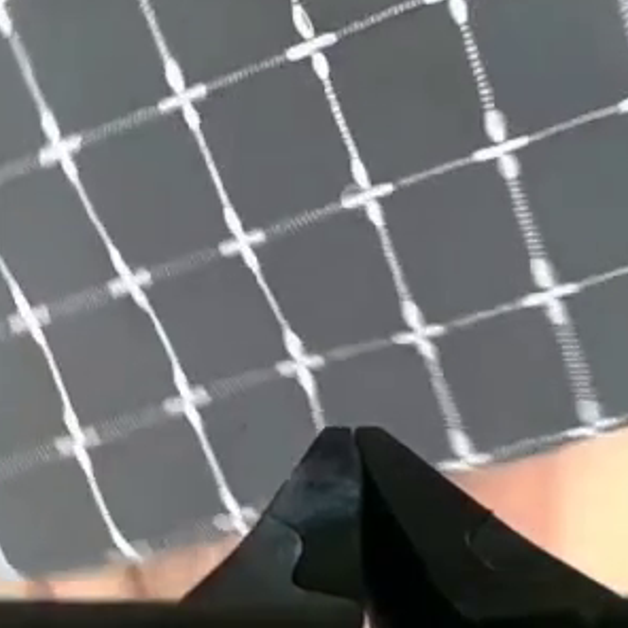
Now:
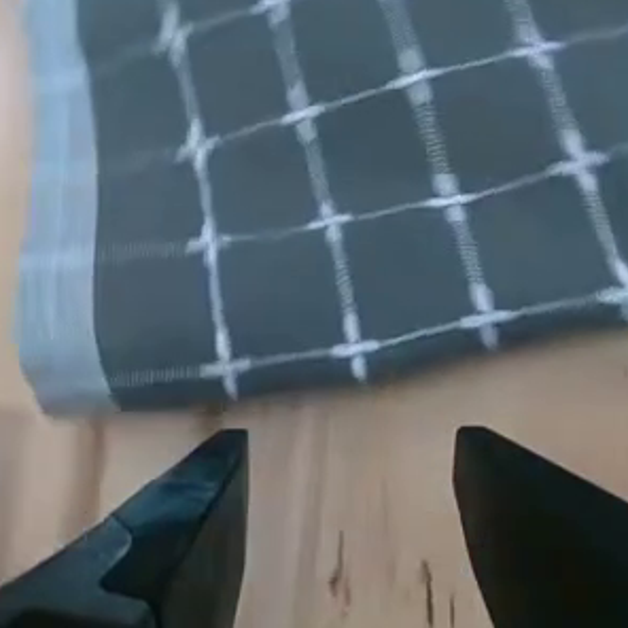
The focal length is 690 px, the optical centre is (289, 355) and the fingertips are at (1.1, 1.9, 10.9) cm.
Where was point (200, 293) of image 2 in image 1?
[86, 500]
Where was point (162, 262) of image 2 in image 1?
[39, 469]
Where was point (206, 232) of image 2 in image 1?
[71, 425]
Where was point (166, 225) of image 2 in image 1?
[28, 421]
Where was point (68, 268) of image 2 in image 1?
out of view
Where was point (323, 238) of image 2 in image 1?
[186, 419]
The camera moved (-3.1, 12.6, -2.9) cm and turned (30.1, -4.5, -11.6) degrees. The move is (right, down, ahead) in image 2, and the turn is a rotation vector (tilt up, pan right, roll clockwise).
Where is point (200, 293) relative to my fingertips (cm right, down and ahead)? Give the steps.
Match in image 1: (86, 500)
Lens distortion: small
Without the rotation = (86, 500) rotated by (-30.1, 4.5, 11.6) degrees = (21, 903)
Disparity in y = 903 - 293 = 610 px
Pixels from centre = 903 - 355 = 548 px
Depth = (focal length · move down - pixels from centre · move ahead) / disparity = (690 · 12.6 - 548 · (-2.9)) / 610 = (8694 - (-1589.2)) / 610 = 10283.2 / 610 = 16.9 cm
Right of the camera = (x - centre x) · depth / focal length = (200 - 289) · 16.9 / 690 = -2.2 cm
Down from the camera = (y - centre y) · depth / focal length = (293 - 355) · 16.9 / 690 = -1.5 cm
Offset = (right, down, depth) - fingertips = (-2.2, -1.5, 16.9) - (1.1, 1.9, 10.9) = (-3.3, -3.4, 6.0) cm
Between the fingers? no
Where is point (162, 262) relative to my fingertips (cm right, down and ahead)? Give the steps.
Match in image 1: (39, 469)
Lens distortion: small
Without the rotation = (39, 469) rotated by (-30.1, 4.5, 11.6) degrees = (-17, 841)
Disparity in y = 841 - 262 = 579 px
Pixels from centre = 841 - 355 = 486 px
Depth = (focal length · move down - pixels from centre · move ahead) / disparity = (690 · 12.6 - 486 · (-2.9)) / 579 = (8694 - (-1409.4)) / 579 = 10103.4 / 579 = 17.4 cm
Right of the camera = (x - centre x) · depth / focal length = (162 - 289) · 17.4 / 690 = -3.2 cm
Down from the camera = (y - centre y) · depth / focal length = (262 - 355) · 17.4 / 690 = -2.3 cm
Offset = (right, down, depth) - fingertips = (-3.2, -2.3, 17.4) - (1.1, 1.9, 10.9) = (-4.3, -4.2, 6.5) cm
Between the fingers? no
